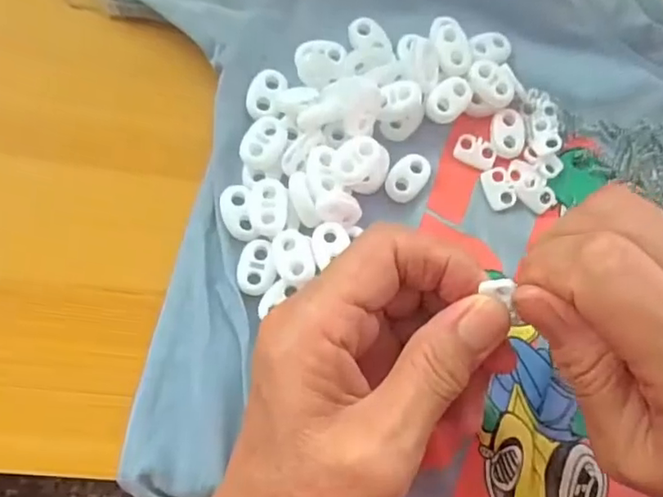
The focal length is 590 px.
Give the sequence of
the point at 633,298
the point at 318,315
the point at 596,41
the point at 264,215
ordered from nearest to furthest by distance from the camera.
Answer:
the point at 633,298, the point at 318,315, the point at 264,215, the point at 596,41

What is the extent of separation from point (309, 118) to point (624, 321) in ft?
0.481

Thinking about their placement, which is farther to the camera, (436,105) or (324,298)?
(436,105)

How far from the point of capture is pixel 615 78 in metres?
0.267

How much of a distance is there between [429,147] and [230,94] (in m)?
0.087

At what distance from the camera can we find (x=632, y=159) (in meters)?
0.264

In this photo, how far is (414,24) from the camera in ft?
0.907

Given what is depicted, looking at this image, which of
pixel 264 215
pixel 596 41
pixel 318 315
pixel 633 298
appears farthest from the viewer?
pixel 596 41

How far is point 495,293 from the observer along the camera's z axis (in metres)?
0.186

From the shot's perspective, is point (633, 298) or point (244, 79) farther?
point (244, 79)

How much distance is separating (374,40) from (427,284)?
127 mm

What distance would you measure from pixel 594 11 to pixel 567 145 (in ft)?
0.200

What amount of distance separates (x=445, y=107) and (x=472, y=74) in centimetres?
2.1

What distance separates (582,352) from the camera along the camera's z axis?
0.169m

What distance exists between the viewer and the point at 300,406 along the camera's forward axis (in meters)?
0.172

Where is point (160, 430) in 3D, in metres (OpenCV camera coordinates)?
(-0.064, 0.070, 0.229)

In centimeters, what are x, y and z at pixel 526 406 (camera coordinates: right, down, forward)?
(8.3, 6.7, 24.0)

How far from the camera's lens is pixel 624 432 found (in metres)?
0.168

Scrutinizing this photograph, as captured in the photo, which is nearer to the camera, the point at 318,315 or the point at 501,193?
the point at 318,315

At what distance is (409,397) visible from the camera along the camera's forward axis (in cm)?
17.3

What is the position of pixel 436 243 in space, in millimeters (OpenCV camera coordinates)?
(34, -2, 187)

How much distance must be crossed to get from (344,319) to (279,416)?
35 millimetres

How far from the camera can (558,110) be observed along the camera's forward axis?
26.9cm
